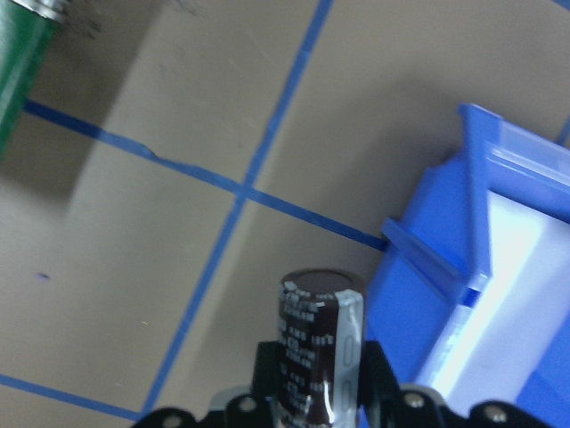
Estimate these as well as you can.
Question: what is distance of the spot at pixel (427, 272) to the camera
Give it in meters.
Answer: 0.296 m

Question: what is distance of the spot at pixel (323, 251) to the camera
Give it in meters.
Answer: 0.365 m

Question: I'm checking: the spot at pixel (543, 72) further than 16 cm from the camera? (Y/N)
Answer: Y

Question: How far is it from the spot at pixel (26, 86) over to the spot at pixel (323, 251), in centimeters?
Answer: 24.8 cm

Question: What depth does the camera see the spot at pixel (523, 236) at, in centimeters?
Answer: 37.7 cm

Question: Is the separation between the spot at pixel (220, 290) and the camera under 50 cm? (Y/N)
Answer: Y

